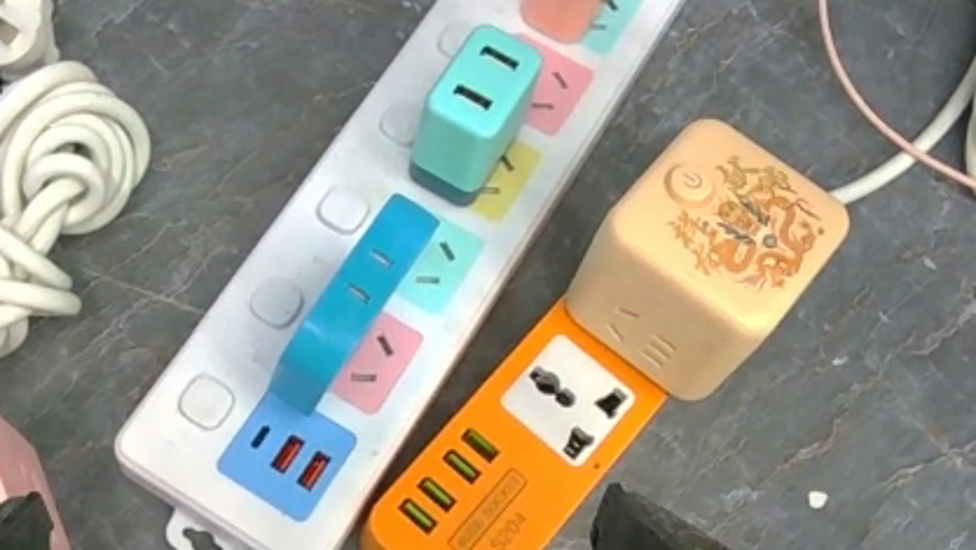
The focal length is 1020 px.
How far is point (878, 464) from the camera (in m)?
0.366
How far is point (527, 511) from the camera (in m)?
0.323
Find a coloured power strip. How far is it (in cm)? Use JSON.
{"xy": [263, 466], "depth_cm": 32.4}
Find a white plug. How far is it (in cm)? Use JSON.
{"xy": [10, 5], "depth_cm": 35.0}
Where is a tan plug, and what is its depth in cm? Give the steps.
Location: (719, 239)
Edge pixels: (623, 359), (778, 159)
Apparent size = √((778 − 623)² + (359 − 159)²) = 253 px
Actual size ≈ 7.5 cm
Distance = focal length × actual size / apparent size = 1020 × 7.5 / 253 = 30.2 cm
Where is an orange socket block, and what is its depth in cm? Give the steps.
Location: (471, 513)
Edge pixels: (452, 421), (567, 520)
Apparent size = √((567 − 452)² + (520 − 421)²) = 152 px
Actual size ≈ 4.8 cm
Distance = focal length × actual size / apparent size = 1020 × 4.8 / 152 = 32.2 cm
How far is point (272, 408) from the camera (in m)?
0.330
